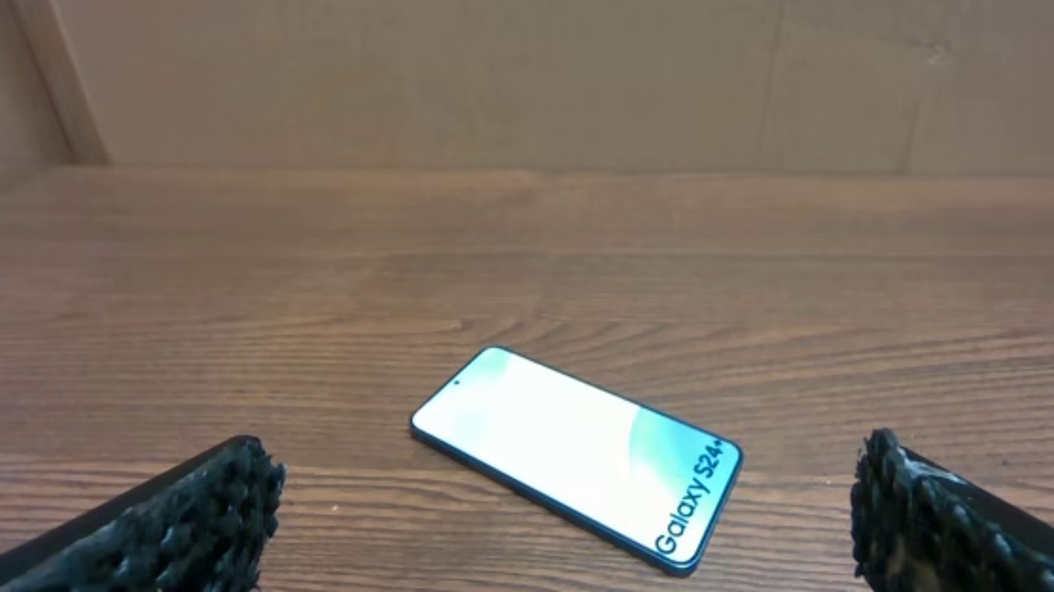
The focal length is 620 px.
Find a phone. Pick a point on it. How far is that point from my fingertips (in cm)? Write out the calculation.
Where the fingertips would meet: pixel (567, 470), depth ≈ 9.5 cm
Phone: pixel (606, 460), depth ≈ 29.6 cm
Forward = object depth - fingertip depth = 29.6 - 9.5 = 20.1 cm
Right of the fingertips ≈ 1.7 cm
Down from the fingertips ≈ 6.6 cm
Distance = sqrt(forward^2 + right^2 + down^2) = sqrt(20.1^2 + 1.7^2 + 6.6^2) = 21.2 cm
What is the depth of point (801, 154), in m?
0.61
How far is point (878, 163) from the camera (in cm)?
61.4
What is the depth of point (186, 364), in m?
0.37
